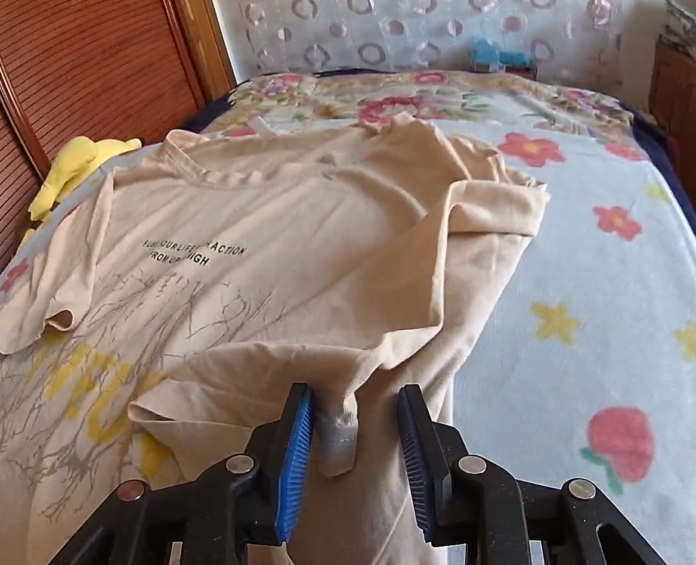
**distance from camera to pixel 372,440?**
11.3 centimetres

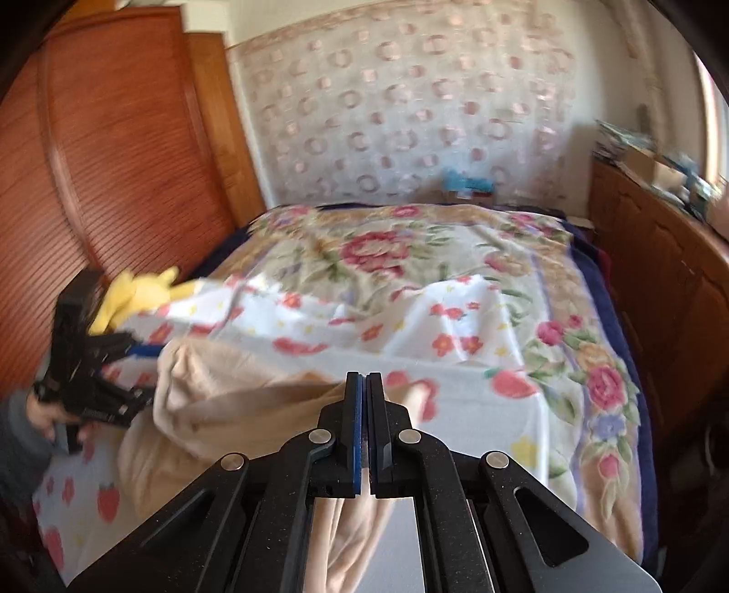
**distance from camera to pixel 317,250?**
111.9 centimetres

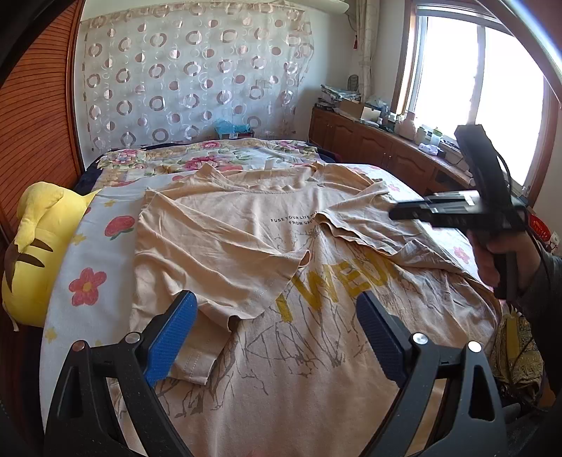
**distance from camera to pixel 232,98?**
169.9 centimetres

